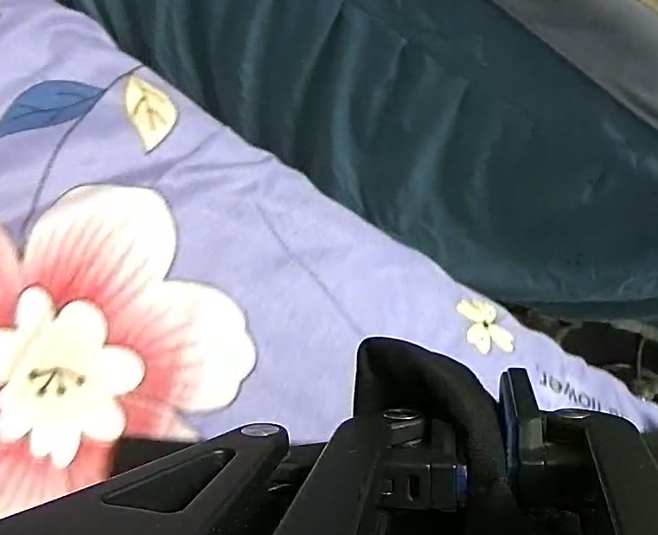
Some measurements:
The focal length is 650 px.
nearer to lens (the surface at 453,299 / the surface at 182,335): the surface at 182,335
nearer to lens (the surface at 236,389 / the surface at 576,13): the surface at 236,389
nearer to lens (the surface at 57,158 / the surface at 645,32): the surface at 57,158
